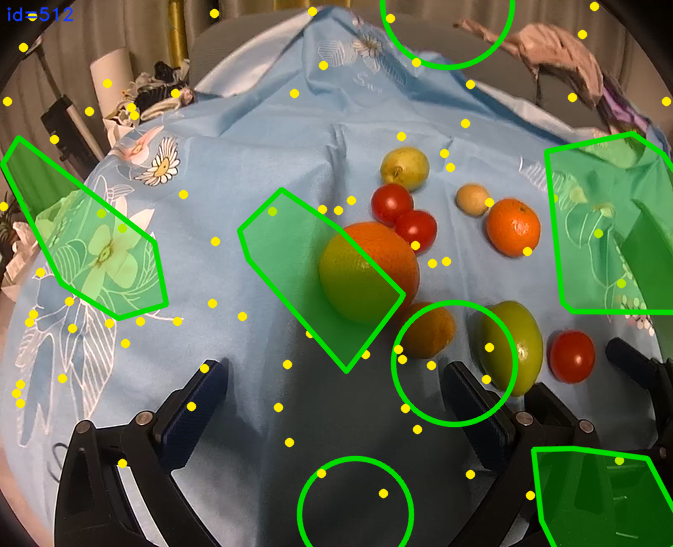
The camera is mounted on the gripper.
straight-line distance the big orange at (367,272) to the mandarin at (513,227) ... 10.8 centimeters.
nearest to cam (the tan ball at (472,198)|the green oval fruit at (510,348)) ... The green oval fruit.
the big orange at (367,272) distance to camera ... 8.9 centimeters.
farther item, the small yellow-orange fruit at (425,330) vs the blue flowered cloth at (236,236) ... The blue flowered cloth.
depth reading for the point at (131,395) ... 8.8 centimeters.
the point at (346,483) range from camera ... 7.3 centimeters.
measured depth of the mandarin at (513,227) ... 12.7 centimeters.
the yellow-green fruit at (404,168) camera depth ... 15.8 centimeters.
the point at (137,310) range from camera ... 11.6 centimeters.
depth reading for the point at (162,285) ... 12.6 centimeters.
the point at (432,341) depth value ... 9.3 centimeters.
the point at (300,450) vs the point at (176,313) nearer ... The point at (300,450).
